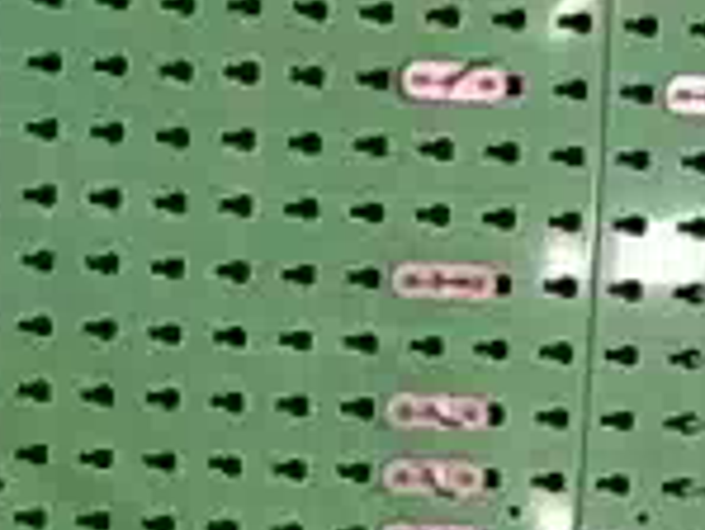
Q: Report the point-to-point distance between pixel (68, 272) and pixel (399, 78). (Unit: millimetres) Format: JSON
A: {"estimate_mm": 290}
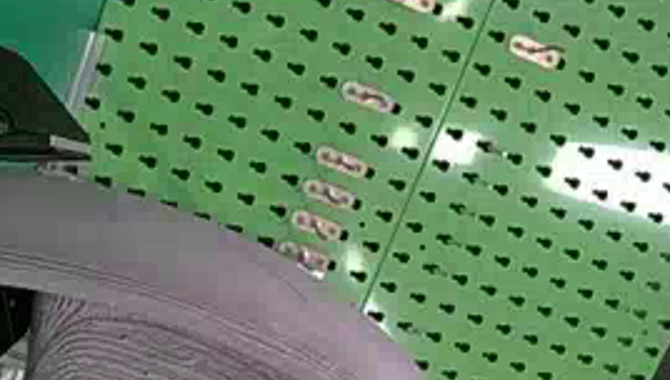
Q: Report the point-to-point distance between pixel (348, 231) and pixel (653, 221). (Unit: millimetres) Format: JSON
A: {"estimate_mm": 476}
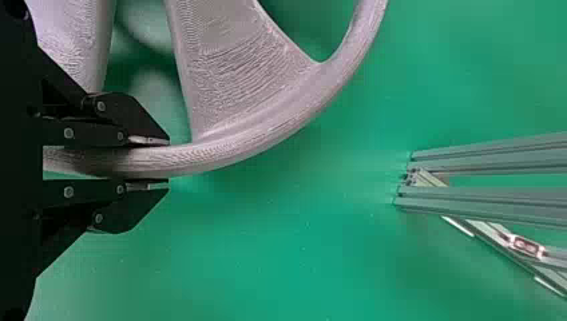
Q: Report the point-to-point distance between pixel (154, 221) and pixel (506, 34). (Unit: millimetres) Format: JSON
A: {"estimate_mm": 479}
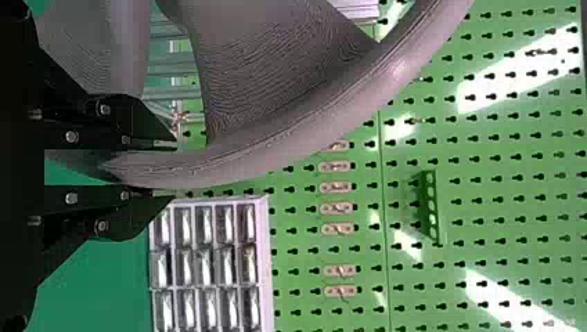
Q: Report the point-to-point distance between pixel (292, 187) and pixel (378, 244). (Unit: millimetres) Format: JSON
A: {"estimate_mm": 247}
